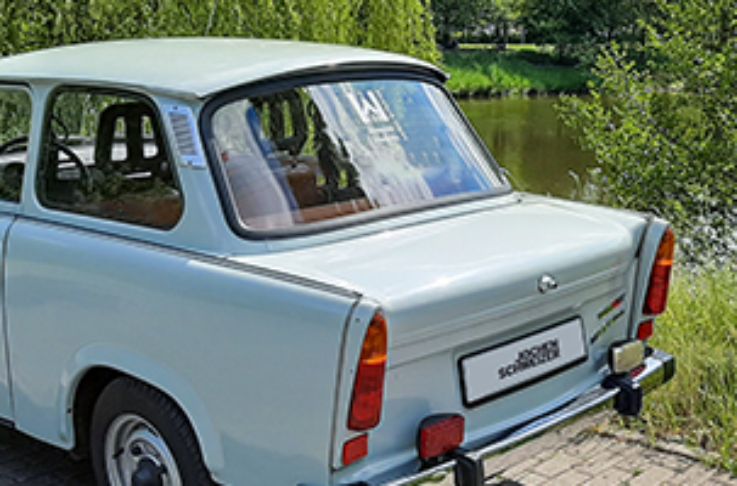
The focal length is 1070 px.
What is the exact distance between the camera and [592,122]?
1141 cm

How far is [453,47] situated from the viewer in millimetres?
77990

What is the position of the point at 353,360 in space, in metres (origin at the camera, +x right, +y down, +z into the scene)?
(-0.04, 0.34, 3.13)

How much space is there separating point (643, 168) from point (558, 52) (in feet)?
225

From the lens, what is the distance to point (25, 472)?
16.4 ft

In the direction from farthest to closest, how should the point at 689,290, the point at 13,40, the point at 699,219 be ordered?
the point at 13,40, the point at 699,219, the point at 689,290

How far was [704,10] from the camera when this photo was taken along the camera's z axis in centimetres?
1056

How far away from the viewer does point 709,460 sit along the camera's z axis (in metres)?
4.65

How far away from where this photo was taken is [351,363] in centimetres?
313

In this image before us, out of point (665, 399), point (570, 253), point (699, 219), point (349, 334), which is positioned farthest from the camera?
point (699, 219)

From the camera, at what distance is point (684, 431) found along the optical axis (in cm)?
498

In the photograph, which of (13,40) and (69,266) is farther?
(13,40)

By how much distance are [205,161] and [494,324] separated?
44.1 inches

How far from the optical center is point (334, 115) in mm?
4069

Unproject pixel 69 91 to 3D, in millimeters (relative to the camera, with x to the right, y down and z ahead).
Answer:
(-1166, -601, 4326)

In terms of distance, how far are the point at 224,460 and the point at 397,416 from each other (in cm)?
59

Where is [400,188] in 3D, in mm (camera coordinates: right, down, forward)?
(122, -208, 4063)

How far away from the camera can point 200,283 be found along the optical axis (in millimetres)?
3513

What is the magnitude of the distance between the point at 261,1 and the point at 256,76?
10933mm

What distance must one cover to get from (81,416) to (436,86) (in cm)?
191

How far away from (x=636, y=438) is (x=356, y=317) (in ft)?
7.83

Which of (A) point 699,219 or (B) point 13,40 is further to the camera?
(B) point 13,40
